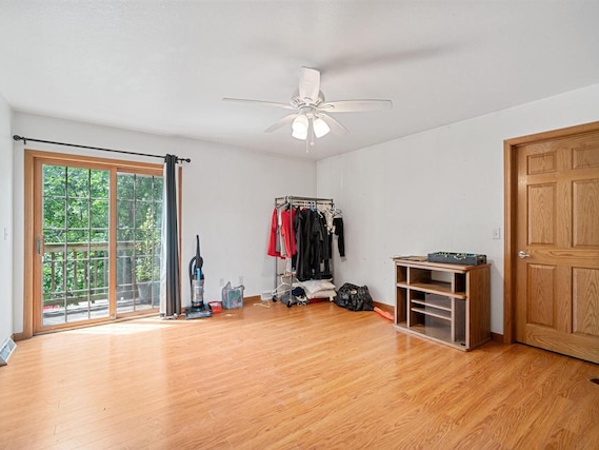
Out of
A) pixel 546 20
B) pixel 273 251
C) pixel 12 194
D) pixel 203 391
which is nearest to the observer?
pixel 546 20

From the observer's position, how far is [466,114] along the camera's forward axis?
3182 mm

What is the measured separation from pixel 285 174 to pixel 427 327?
325 centimetres

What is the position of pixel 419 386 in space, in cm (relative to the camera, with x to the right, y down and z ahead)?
(91, 121, 222)

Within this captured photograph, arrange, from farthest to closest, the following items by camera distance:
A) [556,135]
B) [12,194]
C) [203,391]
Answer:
1. [12,194]
2. [556,135]
3. [203,391]

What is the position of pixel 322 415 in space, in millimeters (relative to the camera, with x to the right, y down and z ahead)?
(152, 1213, 1909)

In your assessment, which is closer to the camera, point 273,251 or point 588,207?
point 588,207

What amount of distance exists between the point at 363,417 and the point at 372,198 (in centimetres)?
319

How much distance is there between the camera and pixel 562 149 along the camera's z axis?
8.83 feet

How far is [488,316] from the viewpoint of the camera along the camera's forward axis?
3081 millimetres

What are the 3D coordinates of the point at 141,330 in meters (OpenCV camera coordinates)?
(-1.82, 1.23, 3.60)

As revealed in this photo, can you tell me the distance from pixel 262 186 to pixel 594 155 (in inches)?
160

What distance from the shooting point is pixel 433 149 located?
12.1 feet

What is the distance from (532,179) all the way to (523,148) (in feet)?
1.12

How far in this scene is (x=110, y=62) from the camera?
229cm

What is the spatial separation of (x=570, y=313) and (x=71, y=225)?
5306 millimetres

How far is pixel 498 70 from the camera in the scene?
2258mm

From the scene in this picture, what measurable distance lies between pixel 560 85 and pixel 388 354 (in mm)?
2816

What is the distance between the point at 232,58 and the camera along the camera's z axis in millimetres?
2173

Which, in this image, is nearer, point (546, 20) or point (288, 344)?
point (546, 20)

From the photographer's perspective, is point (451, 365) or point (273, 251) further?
point (273, 251)

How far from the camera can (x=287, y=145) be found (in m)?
4.56

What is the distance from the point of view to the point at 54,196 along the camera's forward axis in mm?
3582
